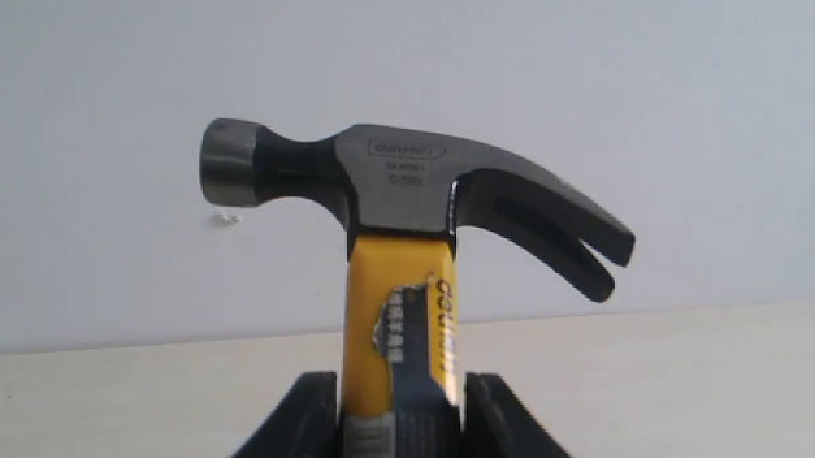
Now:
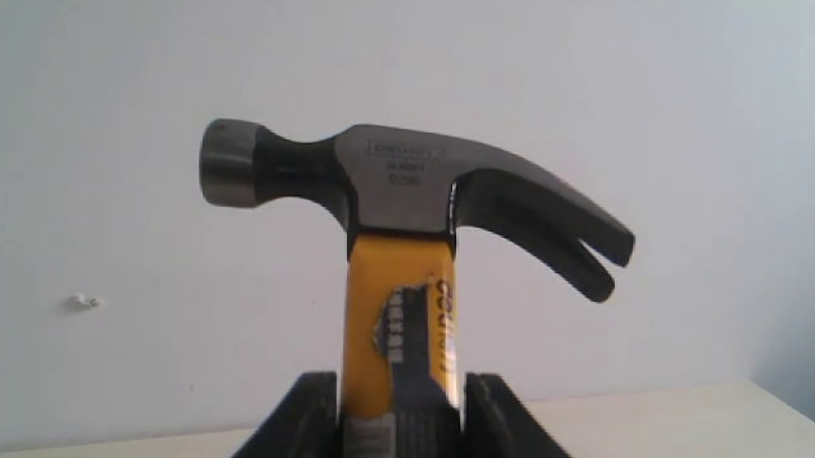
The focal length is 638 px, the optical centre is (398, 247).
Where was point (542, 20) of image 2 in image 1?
out of view
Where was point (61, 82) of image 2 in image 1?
[199, 35]
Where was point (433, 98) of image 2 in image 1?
[535, 25]
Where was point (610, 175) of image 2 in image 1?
[721, 93]
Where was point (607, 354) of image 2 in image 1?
[713, 276]
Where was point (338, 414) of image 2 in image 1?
on the gripper
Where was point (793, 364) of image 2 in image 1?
out of view
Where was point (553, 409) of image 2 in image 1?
[654, 329]
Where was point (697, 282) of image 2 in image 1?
[814, 202]
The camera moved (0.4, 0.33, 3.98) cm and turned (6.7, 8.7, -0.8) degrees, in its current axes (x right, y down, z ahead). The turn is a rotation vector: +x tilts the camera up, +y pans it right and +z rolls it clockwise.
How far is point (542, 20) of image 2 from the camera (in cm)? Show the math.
In image 1: out of view, so can't triangulate
Estimated depth ≈ 54.7 cm
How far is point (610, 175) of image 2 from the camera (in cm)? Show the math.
In image 1: (721, 93)
Lens distortion: small
With the camera's turn undone = (721, 93) rotated by (-6.7, -8.7, 0.8) degrees = (604, 181)
Parallax in x = 604 − 610 = -6 px, too small to triangulate
Estimated depth ≈ 66.1 cm
